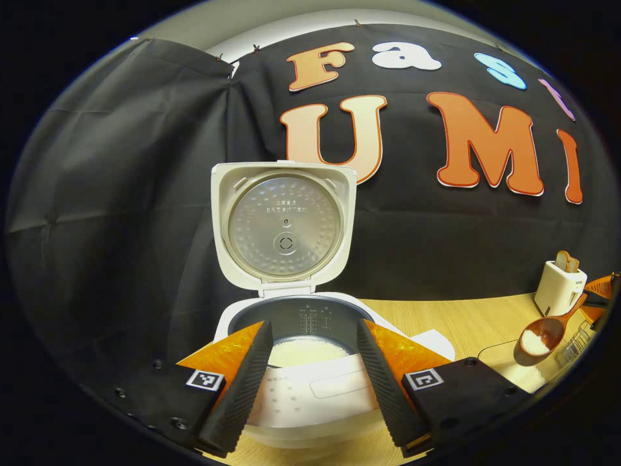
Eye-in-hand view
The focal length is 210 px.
does the spot at pixel (x=271, y=83) sit closer to the lens than the bench seen at (x=468, y=323) does no
If I'm looking through this camera, how far away is the spot at pixel (x=189, y=302)? ~0.570 m
hey which is further back, the spot at pixel (x=223, y=169) or the spot at pixel (x=329, y=329) the spot at pixel (x=329, y=329)
Say the depth of the spot at pixel (x=255, y=128). ~0.701 m
whats closer to the camera the spot at pixel (x=348, y=289) or the spot at pixel (x=313, y=300) the spot at pixel (x=313, y=300)
Tell me the distance between the bench seen at (x=468, y=323) and the spot at pixel (x=313, y=300). ~0.439 m
